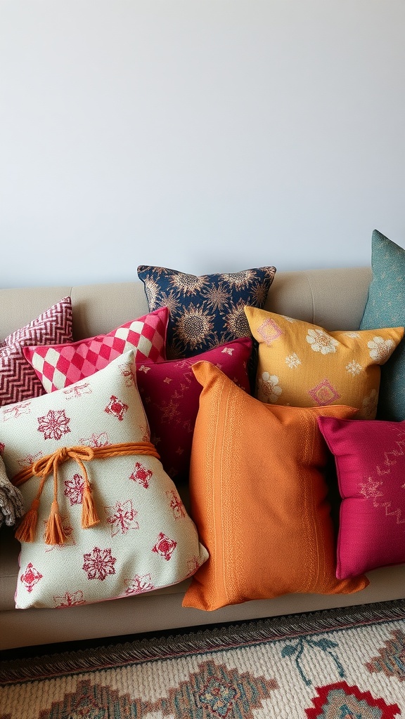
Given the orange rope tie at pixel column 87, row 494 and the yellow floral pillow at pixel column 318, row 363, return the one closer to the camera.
orange rope tie
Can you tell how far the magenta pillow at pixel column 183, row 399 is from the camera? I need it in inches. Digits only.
70.0
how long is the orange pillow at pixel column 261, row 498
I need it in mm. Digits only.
502
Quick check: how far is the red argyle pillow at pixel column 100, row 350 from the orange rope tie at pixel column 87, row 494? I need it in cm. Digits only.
40.6
